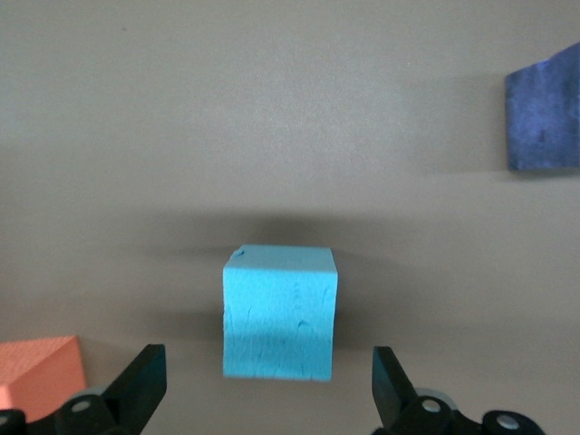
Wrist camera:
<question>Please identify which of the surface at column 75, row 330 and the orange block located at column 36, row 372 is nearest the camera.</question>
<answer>orange block located at column 36, row 372</answer>
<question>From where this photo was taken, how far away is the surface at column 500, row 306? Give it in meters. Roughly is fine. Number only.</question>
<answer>0.24</answer>
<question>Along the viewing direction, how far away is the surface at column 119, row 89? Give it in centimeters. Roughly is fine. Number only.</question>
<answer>22</answer>
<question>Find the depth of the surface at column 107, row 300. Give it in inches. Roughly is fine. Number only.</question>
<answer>10</answer>
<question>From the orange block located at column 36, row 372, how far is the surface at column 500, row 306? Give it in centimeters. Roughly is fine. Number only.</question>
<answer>30</answer>
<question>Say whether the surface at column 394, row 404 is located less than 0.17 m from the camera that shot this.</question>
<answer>yes</answer>
